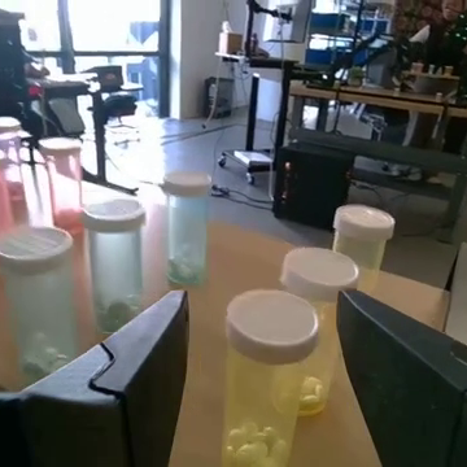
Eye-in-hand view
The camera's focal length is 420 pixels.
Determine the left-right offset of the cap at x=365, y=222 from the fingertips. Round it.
2 inches right
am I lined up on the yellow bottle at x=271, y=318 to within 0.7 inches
Yep
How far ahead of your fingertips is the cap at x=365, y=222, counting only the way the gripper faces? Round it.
About 3 inches
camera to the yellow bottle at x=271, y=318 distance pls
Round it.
About 5 inches
